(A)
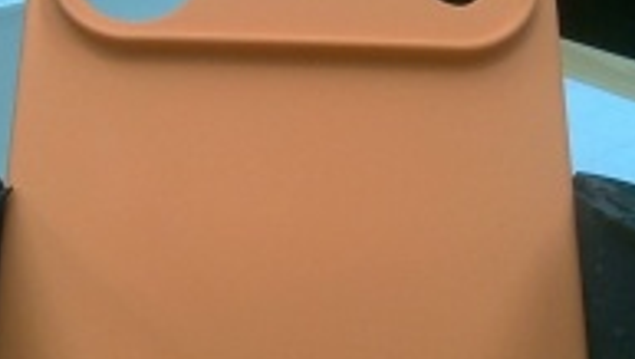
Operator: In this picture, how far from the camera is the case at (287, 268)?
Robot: 3.2 inches.
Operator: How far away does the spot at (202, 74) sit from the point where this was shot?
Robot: 3.4 inches.
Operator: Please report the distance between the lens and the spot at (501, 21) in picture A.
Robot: 3.6 inches.
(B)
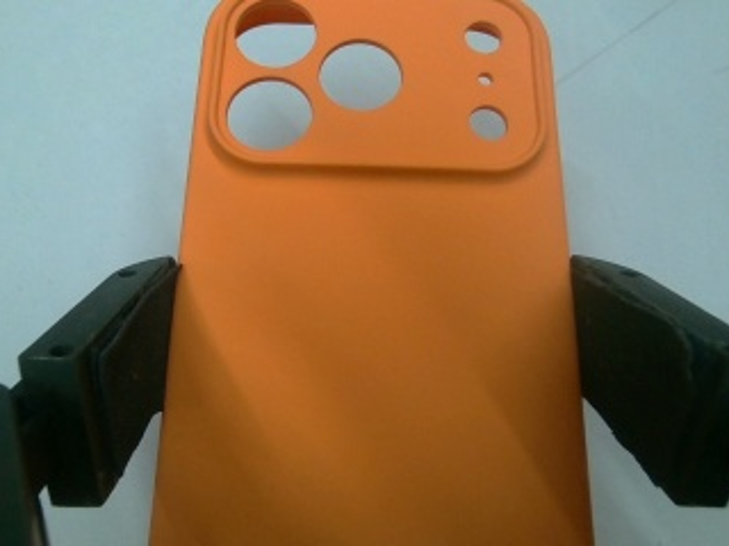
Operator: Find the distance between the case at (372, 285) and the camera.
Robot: 3.3 inches.
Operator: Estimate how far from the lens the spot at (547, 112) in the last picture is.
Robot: 3.6 inches.
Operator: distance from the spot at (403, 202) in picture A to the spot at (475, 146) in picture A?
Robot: 0.4 inches.
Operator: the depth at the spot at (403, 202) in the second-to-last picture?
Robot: 3.3 inches.
